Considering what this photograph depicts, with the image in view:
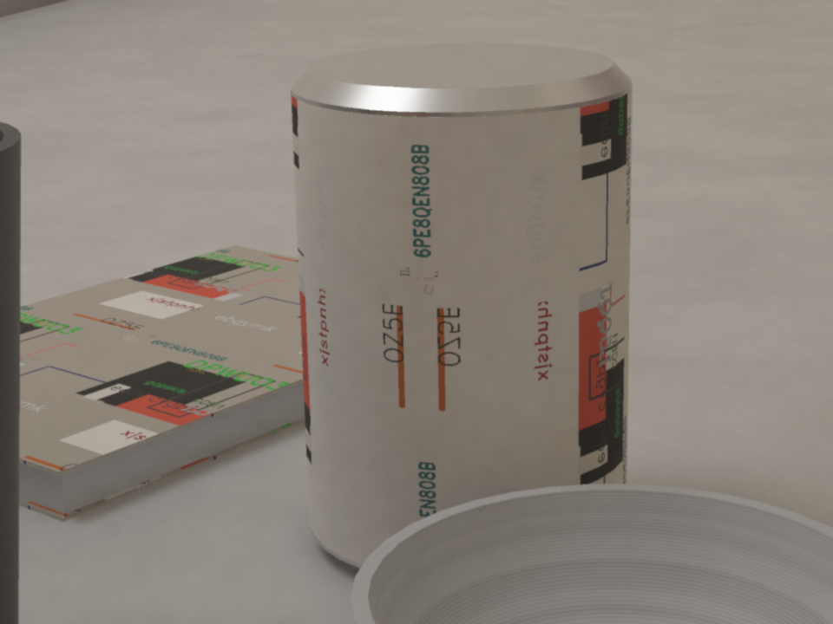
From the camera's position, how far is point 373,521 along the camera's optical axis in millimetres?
373

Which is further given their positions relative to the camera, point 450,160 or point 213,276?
point 213,276

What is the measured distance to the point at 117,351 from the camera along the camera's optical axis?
0.503 m

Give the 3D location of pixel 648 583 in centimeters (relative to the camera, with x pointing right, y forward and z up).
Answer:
(4.6, 34.3, -5.4)

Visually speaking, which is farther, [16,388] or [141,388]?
[141,388]

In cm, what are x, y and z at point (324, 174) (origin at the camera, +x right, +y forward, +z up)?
(-1.9, 35.9, 2.9)

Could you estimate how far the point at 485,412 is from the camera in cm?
35.9

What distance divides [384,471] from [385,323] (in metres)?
0.033

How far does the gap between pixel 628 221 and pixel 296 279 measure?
0.217 metres

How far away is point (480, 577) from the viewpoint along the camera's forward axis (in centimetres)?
33.8

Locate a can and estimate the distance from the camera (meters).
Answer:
(459,279), 0.351 meters

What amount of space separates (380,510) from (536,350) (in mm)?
49

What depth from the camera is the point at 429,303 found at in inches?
13.90

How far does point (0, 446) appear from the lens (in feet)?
1.027

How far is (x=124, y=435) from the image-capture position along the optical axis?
43.6 cm

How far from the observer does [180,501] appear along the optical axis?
42.8 centimetres

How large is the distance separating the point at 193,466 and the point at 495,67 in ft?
0.468

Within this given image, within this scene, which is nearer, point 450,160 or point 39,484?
point 450,160
